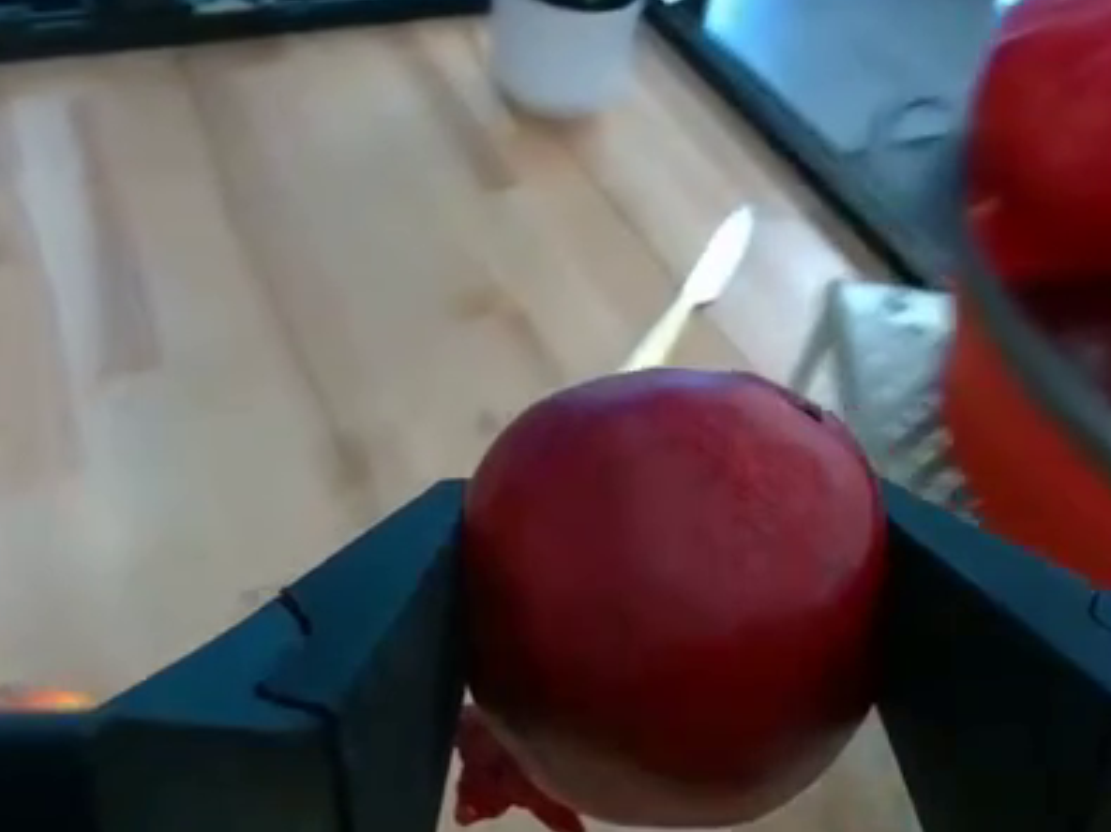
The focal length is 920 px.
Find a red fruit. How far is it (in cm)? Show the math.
Position in the image: (673, 512)
Edges: (675, 369), (675, 824)
Apparent size = 824 - 369 = 455 px
Real size ~ 4.2 cm
Distance = focal length * real size / apparent size = 920 * 4.2 / 455 = 8.5 cm
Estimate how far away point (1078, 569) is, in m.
0.235
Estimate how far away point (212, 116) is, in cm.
56.4
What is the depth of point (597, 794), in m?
0.084
